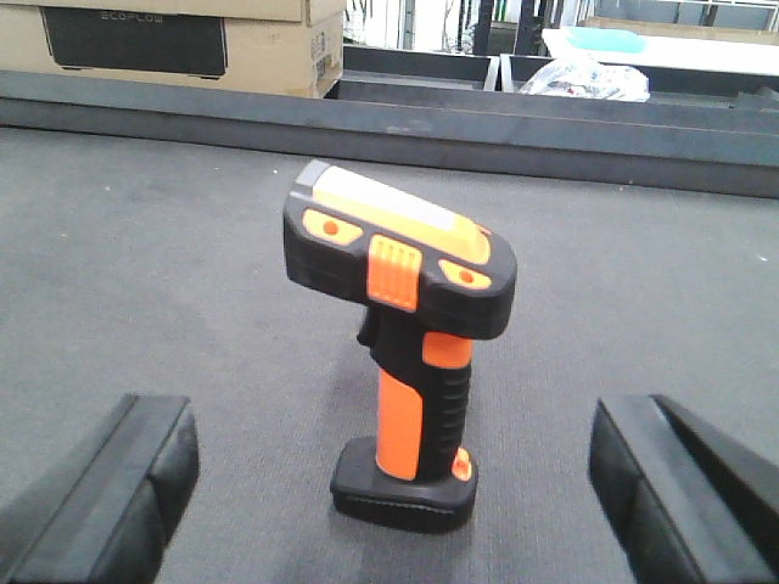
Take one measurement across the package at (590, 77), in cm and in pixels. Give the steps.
Real span ≈ 26.3 cm
Opposite edges: (536, 74), (647, 81)
Span in the image = √((647 - 536)² + (81 - 74)²) = 111 px
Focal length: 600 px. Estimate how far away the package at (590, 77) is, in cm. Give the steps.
Distance from the camera = focal length · real span / span in the image = 600 · 26.3 / 111 = 142.2 cm
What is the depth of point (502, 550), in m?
0.320
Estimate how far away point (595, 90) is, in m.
1.418
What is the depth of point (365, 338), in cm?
29.0
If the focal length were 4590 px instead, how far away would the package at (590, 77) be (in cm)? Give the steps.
Distance from the camera = focal length · real span / span in the image = 4590 · 26.3 / 111 = 1087.5 cm
